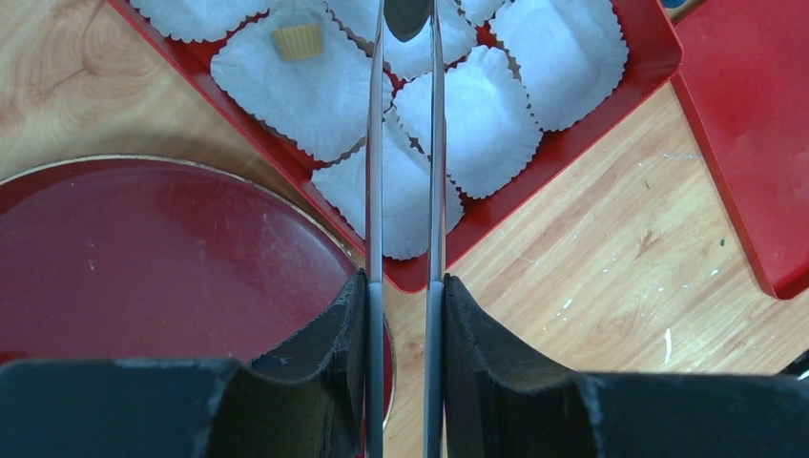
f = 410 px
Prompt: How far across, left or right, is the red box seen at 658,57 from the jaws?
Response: 13.8 cm right, approximately.

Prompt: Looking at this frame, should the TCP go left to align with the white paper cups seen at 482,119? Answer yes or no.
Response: no

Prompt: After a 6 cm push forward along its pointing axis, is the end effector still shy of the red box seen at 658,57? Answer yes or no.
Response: yes

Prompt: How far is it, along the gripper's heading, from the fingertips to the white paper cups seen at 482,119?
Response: About 14.1 cm.

